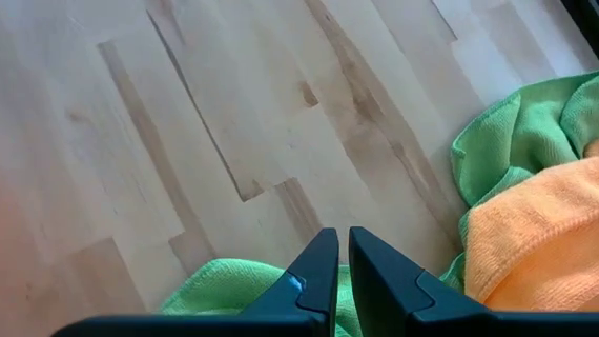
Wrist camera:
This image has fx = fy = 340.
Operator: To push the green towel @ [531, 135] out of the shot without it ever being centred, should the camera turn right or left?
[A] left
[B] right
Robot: [A]
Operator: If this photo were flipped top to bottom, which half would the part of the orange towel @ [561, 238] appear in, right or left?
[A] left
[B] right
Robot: [B]
